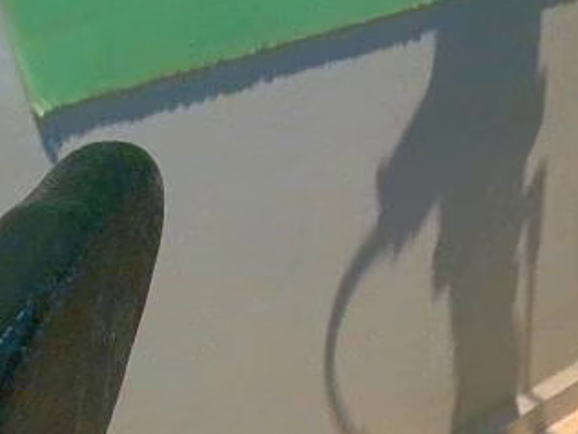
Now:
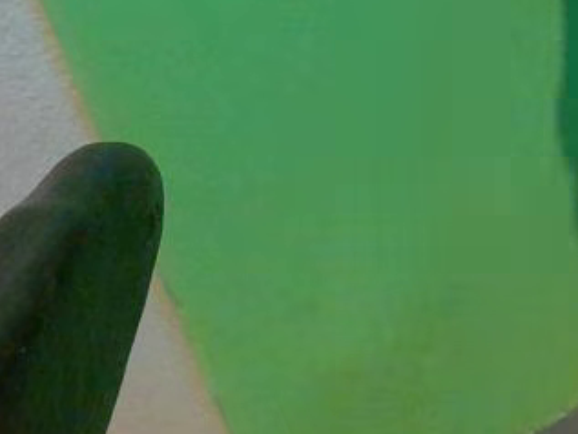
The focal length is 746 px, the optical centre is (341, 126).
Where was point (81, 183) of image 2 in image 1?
on the gripper
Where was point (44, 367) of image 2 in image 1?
on the gripper
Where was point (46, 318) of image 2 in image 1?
on the gripper
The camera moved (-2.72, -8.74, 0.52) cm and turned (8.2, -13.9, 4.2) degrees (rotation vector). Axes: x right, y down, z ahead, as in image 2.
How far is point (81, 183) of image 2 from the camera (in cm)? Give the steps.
Same point in image 1: it moves with the camera, so can't triangulate
Depth ~ 8.3 cm
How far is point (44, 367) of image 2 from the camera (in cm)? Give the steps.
Same point in image 1: it moves with the camera, so can't triangulate
Depth ~ 6.6 cm
